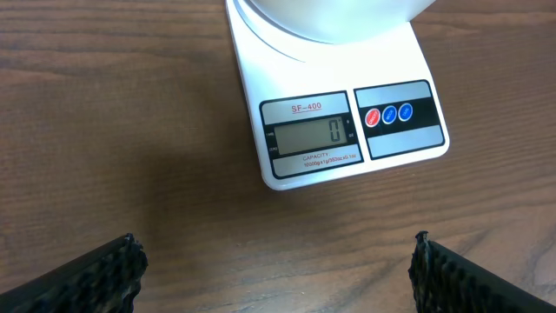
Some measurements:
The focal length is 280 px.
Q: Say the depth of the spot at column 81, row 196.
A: Approximately 180 millimeters.
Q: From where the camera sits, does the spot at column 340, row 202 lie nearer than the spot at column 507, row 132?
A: Yes.
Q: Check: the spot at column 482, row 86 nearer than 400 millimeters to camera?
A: Yes.
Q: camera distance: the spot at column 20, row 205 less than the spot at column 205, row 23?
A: Yes.
